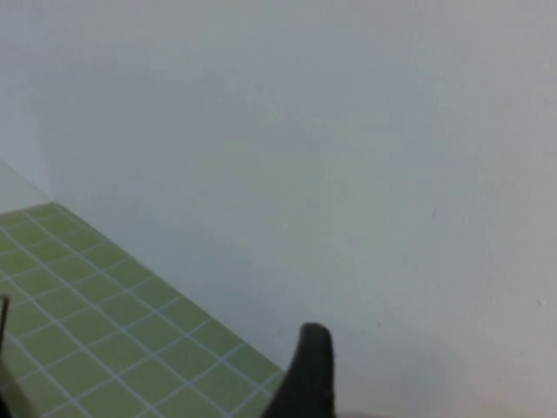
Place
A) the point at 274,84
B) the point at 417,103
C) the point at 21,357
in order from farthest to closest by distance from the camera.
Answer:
the point at 21,357 > the point at 274,84 > the point at 417,103

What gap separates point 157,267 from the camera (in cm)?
60.9

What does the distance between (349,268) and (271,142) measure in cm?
11.9

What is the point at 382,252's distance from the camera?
386 mm

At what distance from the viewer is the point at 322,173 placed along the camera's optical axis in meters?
0.402

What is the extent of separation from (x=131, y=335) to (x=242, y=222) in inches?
6.33

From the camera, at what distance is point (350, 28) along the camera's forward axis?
1.151 feet

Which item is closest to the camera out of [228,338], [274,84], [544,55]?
[544,55]

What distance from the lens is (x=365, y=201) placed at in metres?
0.382

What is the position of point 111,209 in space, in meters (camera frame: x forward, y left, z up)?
(0.641, 0.200, 0.013)

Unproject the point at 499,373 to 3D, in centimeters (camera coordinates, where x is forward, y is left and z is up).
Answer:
(35.1, -14.6, -10.1)

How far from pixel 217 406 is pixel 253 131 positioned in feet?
0.778

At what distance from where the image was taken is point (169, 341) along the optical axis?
520mm

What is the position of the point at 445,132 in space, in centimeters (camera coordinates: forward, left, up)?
(32.6, -10.3, 5.4)

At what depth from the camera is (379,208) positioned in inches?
14.80

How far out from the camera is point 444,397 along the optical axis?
1.270 feet

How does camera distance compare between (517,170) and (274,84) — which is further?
(274,84)

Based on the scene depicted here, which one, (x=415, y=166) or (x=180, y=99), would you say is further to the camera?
(x=180, y=99)

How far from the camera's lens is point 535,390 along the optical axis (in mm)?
337

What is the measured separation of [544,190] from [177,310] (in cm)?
38.9

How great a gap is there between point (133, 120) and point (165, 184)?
0.246 ft

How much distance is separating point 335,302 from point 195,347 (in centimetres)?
16.4

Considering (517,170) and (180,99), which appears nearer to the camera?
(517,170)
